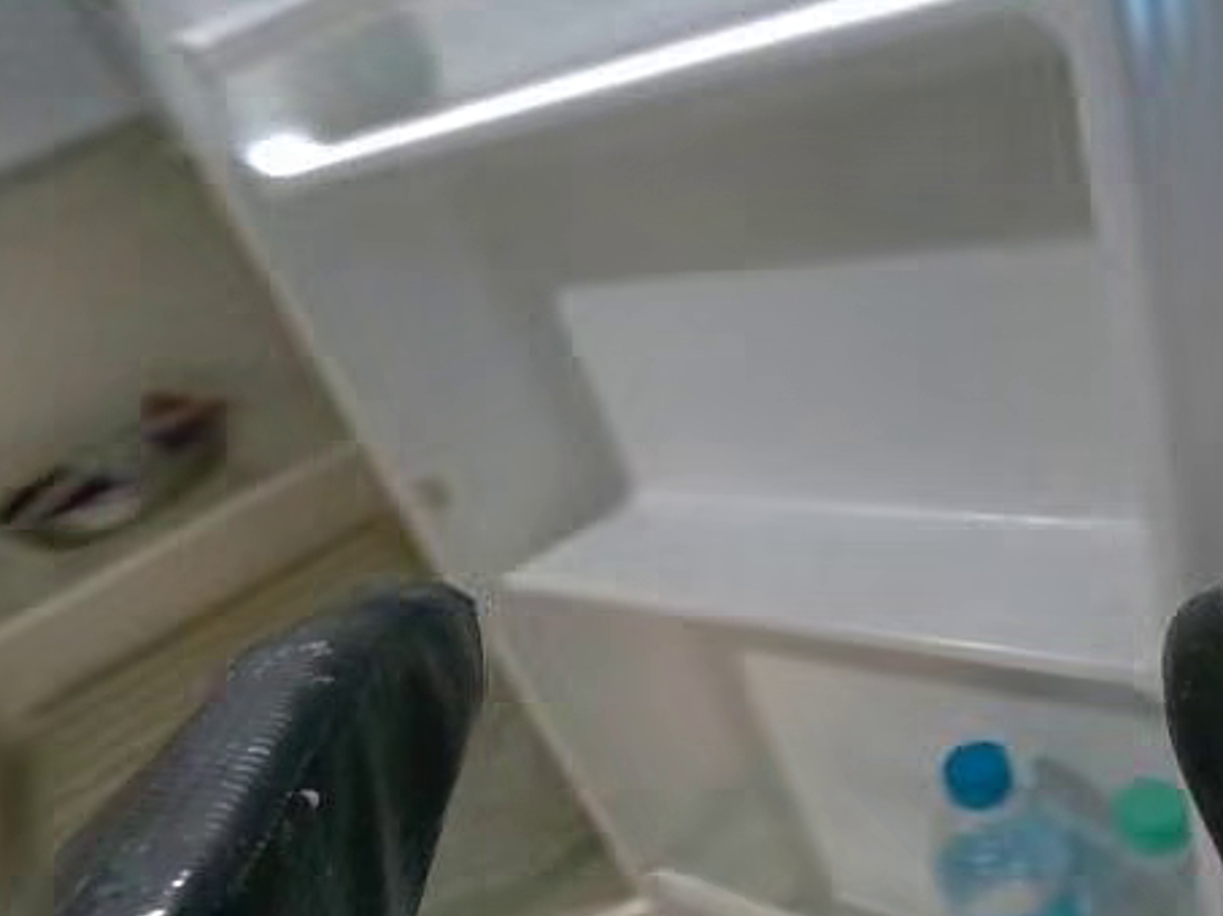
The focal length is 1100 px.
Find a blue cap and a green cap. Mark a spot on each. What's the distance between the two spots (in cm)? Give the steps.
Blue cap: at (975, 768), depth ≈ 47.4 cm
Green cap: at (1151, 809), depth ≈ 41.7 cm
Offset across the image ≈ 5.6 cm
Depth offset = 47.4 - 41.7 = 5.7 cm
Straight-line distance = √(offset across the image² + depth offset²) = √(5.6² + 5.7²) = 8.0 cm
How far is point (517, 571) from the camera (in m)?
0.491
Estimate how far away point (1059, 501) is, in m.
0.370
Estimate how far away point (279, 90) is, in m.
0.406
